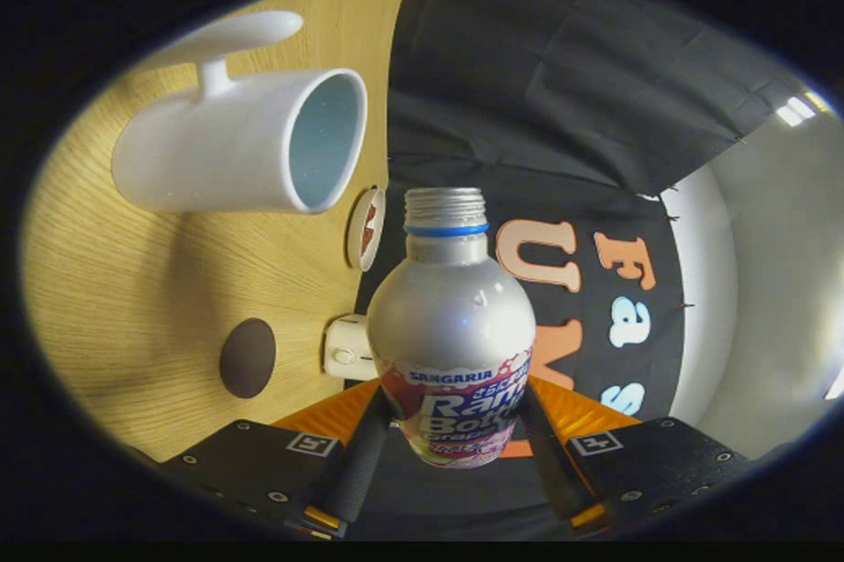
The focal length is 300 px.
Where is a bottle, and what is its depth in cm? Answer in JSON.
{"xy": [449, 314], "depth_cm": 8.9}
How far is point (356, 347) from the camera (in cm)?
46.9
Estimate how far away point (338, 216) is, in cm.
43.7
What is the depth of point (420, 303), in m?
0.09
